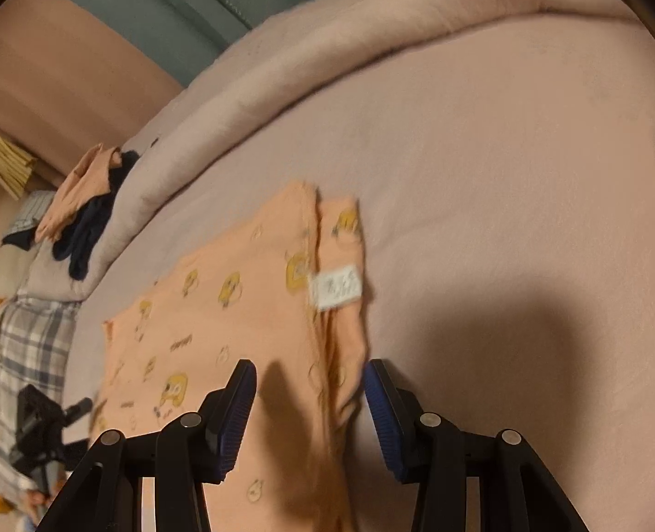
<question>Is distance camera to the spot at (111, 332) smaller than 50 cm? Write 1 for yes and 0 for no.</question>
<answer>1</answer>
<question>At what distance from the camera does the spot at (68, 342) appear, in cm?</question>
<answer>About 56.2 cm.</answer>
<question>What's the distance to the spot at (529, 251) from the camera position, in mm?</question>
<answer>About 116 mm.</answer>
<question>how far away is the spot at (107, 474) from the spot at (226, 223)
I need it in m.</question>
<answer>About 0.270 m.</answer>
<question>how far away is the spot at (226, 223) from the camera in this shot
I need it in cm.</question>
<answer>About 28.7 cm.</answer>
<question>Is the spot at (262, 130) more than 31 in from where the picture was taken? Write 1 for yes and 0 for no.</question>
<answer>0</answer>
